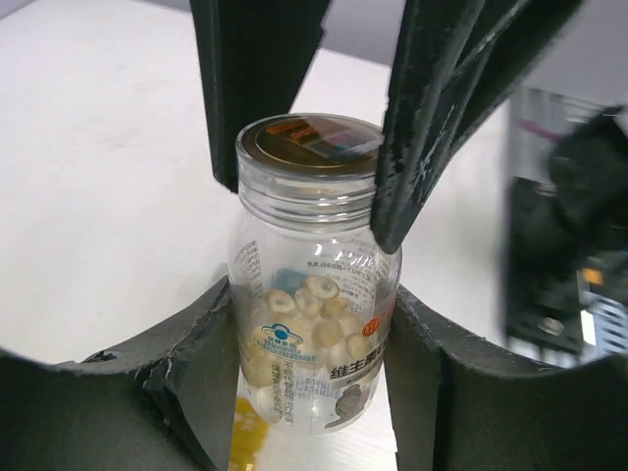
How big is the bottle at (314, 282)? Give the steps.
Real size ≈ 9.8 cm
Endpoints: (314, 114), (314, 434)
Size in pixels = 434 − 114 = 320 px
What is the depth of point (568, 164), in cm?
29.6
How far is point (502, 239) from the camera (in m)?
0.395
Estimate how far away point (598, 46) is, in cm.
50.2
